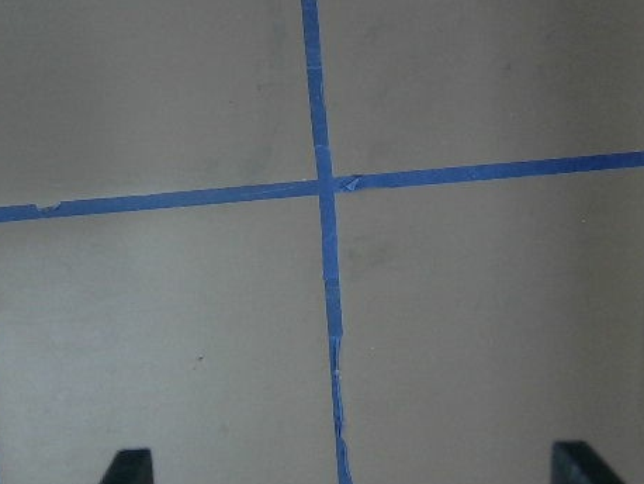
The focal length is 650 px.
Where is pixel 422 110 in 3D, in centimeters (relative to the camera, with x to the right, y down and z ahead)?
(6.6, -8.6, 42.8)

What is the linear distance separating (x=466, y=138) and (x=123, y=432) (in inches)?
12.11

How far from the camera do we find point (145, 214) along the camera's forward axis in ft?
1.411

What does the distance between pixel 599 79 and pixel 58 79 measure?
0.351 m

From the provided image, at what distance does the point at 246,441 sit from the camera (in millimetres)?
458

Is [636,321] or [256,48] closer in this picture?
[256,48]

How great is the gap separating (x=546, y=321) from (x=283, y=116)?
22.7cm

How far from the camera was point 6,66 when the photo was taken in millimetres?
410

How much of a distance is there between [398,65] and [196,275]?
19.2 cm

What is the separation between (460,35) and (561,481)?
1.101 feet

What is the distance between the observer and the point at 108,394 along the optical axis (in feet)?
1.471

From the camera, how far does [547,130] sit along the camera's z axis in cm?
43.3

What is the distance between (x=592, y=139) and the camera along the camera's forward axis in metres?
0.436

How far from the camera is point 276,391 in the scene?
45.4 centimetres

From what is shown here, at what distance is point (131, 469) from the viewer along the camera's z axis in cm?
13.4

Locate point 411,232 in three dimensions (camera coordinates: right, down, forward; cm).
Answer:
(6.0, -0.6, 44.0)

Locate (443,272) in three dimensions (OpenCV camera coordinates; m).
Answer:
(0.082, 0.020, 0.446)

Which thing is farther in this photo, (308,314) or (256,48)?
(308,314)

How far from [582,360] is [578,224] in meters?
0.095

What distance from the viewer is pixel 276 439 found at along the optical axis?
0.459 metres
